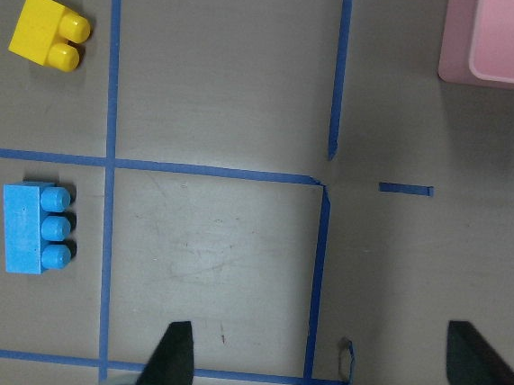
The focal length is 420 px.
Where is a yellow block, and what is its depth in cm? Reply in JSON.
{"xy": [47, 23], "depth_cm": 40.9}
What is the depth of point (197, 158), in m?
0.457
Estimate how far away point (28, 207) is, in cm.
43.4
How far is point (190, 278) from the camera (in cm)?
47.4
